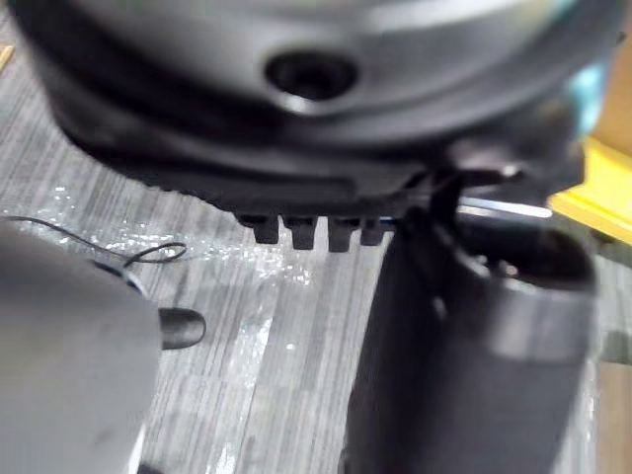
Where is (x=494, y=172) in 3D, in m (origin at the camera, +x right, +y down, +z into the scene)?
(0.027, -0.013, 0.048)

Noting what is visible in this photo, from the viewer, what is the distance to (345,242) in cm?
12.9

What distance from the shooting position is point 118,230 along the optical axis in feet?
1.837

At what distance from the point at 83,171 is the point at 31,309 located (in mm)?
625

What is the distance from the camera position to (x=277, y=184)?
5.7 centimetres

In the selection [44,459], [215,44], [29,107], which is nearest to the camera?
[215,44]

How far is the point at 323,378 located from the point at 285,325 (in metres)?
0.135

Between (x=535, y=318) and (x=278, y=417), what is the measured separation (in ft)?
2.072

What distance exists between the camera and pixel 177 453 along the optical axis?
51.2 cm

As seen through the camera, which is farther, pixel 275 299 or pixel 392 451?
pixel 275 299

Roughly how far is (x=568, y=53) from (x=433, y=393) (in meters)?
0.053

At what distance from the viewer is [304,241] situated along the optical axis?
136mm

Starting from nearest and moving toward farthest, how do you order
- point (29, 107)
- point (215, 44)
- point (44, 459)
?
point (215, 44)
point (44, 459)
point (29, 107)

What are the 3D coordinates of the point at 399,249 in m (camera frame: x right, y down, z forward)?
(0.015, -0.001, 0.061)

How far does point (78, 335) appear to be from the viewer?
0.102 meters

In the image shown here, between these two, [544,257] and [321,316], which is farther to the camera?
[321,316]

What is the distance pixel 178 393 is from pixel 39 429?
52.7 cm

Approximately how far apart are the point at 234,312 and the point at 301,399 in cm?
22.1

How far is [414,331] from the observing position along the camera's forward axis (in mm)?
54

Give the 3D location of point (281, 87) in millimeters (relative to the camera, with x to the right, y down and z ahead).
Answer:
(-7, -25, 45)

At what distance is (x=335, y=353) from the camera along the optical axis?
2.021ft

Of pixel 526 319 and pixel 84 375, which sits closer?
pixel 526 319

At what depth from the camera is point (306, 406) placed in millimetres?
591
